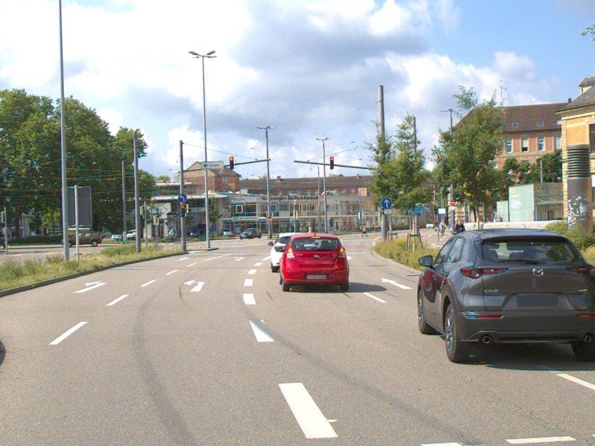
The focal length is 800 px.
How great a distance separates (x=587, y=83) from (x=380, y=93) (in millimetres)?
27658

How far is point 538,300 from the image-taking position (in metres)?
8.70

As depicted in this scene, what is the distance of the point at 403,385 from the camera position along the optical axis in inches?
313

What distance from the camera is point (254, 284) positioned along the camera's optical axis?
23.3 metres

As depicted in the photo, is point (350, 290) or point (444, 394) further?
point (350, 290)

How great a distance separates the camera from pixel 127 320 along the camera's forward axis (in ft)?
46.4

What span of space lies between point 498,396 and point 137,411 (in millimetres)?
3313

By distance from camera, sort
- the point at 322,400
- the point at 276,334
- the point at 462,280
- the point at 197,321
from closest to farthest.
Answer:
the point at 322,400 < the point at 462,280 < the point at 276,334 < the point at 197,321

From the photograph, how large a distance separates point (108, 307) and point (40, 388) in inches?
336

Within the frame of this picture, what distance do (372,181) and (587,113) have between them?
3317 centimetres

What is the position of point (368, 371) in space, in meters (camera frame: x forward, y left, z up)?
(8.82, -0.79, -1.57)

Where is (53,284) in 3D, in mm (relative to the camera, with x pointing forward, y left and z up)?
(23869, 7254, -1753)

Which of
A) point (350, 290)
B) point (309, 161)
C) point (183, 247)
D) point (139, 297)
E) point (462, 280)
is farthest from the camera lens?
point (309, 161)

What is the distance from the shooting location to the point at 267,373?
8.76 meters

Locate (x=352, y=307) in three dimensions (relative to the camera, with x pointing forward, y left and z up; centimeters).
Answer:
(1622, -112, -164)

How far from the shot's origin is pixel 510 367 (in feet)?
29.1

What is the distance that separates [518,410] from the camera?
687 cm

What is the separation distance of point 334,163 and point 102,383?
4737 centimetres

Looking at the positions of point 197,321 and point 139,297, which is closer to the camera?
point 197,321

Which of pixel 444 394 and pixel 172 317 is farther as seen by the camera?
pixel 172 317

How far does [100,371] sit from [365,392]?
322 centimetres

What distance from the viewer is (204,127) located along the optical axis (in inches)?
2437

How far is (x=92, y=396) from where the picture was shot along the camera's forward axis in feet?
25.2
